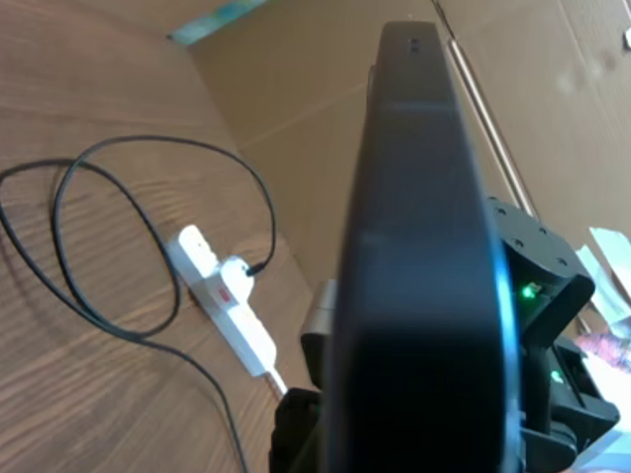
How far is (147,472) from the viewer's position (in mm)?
458

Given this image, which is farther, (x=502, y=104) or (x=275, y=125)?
(x=275, y=125)

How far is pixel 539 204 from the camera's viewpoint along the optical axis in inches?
36.98

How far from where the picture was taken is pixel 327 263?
104.4 cm

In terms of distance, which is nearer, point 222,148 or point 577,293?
point 577,293

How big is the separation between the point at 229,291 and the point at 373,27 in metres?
0.583

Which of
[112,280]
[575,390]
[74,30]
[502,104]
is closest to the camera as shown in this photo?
[575,390]

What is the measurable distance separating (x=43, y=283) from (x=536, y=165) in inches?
31.35

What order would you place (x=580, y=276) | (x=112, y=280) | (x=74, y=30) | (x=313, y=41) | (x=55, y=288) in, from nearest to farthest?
1. (x=580, y=276)
2. (x=55, y=288)
3. (x=112, y=280)
4. (x=74, y=30)
5. (x=313, y=41)

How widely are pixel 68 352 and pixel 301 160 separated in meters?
0.658

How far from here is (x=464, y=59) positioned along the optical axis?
92.3 centimetres

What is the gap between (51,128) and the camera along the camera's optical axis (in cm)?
55.4

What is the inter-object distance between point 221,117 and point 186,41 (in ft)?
0.497

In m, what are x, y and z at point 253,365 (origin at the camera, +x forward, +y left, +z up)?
(0.686, 0.076, -0.163)

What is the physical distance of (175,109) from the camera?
0.854 metres

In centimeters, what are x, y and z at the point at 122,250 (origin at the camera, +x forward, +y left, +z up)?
(56.8, 19.6, -1.4)

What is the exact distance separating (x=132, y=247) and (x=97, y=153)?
113 millimetres

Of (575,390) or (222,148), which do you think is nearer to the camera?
(575,390)

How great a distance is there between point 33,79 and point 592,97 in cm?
83.6

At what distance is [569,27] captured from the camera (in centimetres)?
87.6

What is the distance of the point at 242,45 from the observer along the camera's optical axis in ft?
3.346

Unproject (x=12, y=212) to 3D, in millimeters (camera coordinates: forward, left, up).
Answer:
(458, 244, 19)

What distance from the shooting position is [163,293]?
23.59 inches
